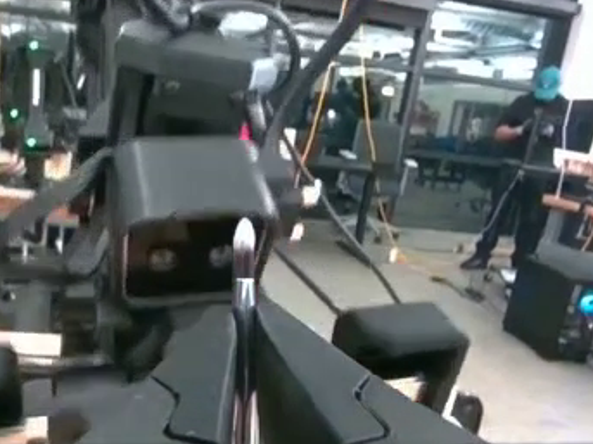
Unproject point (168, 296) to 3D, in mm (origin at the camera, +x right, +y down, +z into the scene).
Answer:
(-42, 24, 179)

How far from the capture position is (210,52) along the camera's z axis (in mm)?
202

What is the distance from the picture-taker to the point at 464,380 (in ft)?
9.31

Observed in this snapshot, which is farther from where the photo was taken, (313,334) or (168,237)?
(168,237)

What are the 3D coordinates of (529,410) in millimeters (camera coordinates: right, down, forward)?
(1017, 838, 2662)

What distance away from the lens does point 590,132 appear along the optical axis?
388.0 cm

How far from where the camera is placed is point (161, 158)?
6.35 inches

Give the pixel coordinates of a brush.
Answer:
(241, 339)

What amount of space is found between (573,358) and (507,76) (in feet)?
9.14

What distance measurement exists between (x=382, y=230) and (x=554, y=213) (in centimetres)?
141.4

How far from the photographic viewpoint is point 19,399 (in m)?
0.16

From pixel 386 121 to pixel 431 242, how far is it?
1.14m

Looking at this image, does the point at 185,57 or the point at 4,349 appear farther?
the point at 185,57

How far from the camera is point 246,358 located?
10.1cm

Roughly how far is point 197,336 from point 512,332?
12.403ft

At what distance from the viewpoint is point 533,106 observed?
4031 millimetres

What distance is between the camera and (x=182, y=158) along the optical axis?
16.3 cm
